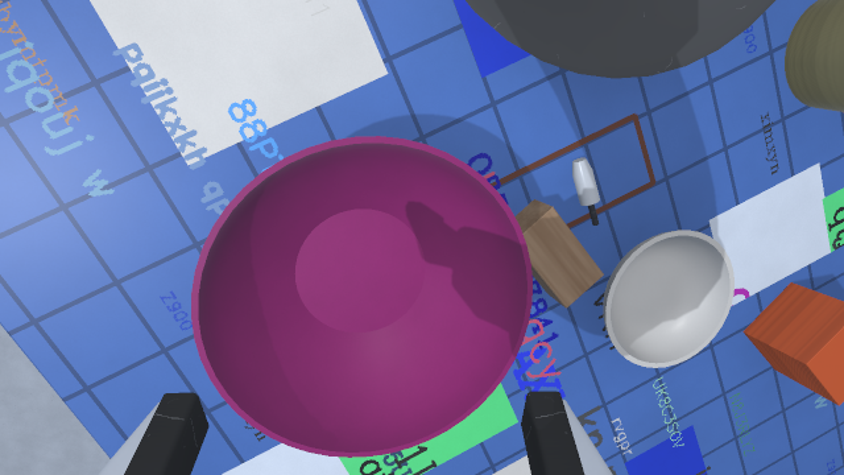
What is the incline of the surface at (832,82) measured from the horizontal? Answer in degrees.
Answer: 85
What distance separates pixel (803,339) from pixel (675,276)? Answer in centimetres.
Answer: 8.1
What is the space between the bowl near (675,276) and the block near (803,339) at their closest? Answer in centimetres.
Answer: 4.2
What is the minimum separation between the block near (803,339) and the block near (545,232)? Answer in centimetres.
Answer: 13.1
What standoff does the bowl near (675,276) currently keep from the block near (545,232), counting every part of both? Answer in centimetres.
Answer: 0.7
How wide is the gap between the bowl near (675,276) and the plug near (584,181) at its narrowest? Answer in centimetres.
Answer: 2.2
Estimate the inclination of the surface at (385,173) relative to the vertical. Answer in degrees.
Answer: 40
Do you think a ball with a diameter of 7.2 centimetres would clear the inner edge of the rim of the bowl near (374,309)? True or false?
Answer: true
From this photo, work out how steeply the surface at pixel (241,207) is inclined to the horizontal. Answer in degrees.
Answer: 70
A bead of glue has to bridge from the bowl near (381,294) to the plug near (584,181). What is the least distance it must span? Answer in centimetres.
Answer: 6.6
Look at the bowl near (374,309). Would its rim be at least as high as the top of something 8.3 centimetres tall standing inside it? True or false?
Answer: false
